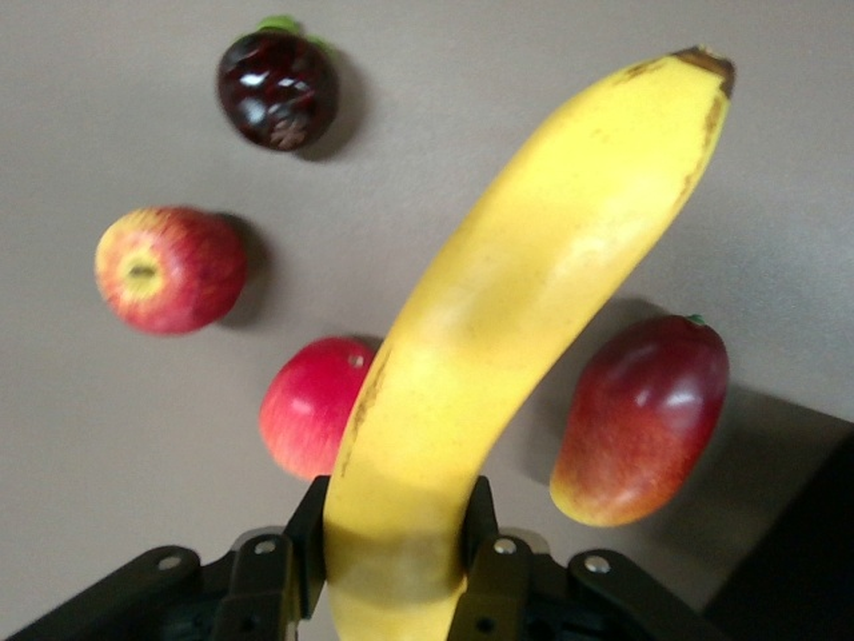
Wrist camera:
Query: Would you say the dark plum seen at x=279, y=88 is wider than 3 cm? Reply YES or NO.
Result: YES.
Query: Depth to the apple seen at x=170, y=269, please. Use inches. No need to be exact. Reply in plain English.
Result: In camera coordinates, the apple seen at x=170, y=269 has a depth of 11 in.
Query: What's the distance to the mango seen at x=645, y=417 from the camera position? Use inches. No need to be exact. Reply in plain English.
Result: From the lens, the mango seen at x=645, y=417 is about 9 in away.
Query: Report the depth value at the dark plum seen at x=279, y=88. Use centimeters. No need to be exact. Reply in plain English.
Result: From the lens, the dark plum seen at x=279, y=88 is about 25 cm away.
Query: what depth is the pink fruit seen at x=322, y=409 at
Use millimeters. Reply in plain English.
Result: The distance between the lens and the pink fruit seen at x=322, y=409 is 258 mm.
